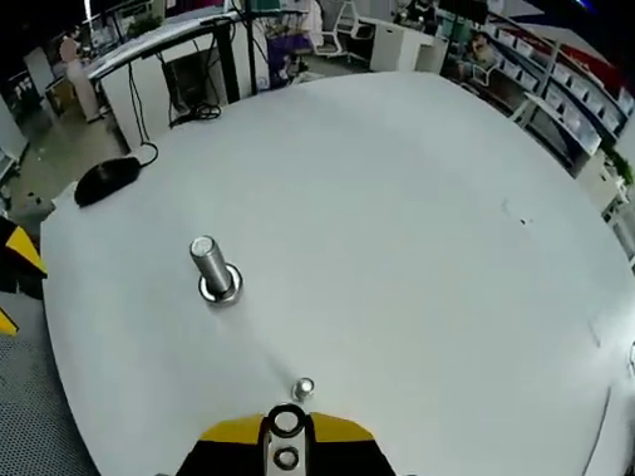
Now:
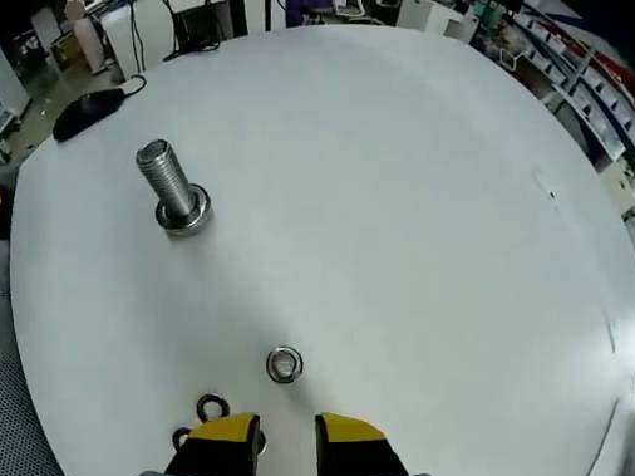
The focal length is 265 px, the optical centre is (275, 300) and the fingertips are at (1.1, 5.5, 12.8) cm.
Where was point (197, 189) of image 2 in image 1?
[231, 268]
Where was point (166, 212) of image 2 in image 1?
[206, 287]
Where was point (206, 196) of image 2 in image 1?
[238, 273]
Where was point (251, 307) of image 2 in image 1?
[278, 357]
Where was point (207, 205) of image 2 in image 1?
[240, 281]
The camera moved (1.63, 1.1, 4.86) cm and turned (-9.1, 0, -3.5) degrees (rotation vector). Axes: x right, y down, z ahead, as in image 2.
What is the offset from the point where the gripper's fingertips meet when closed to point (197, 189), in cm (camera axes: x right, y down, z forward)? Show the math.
Match in image 1: (231, 268)
Lens distortion: too large to triangulate
Estimated depth ≈ 15.2 cm
Right of the camera ≈ -4.9 cm
Down from the camera ≈ -7.0 cm
From the fingertips = (right, down, depth) - fingertips = (-4.9, -7.0, 15.2) - (1.1, 5.5, 12.8) = (-6.0, -12.5, 2.4) cm
Between the fingers? no
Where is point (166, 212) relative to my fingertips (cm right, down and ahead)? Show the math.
Match in image 1: (206, 287)
Lens distortion: too large to triangulate
Estimated depth ≈ 15.3 cm
Right of the camera ≈ -7.0 cm
Down from the camera ≈ -5.6 cm
From the fingertips = (right, down, depth) - fingertips = (-7.0, -5.6, 15.3) - (1.1, 5.5, 12.8) = (-8.1, -11.1, 2.5) cm
Between the fingers? no
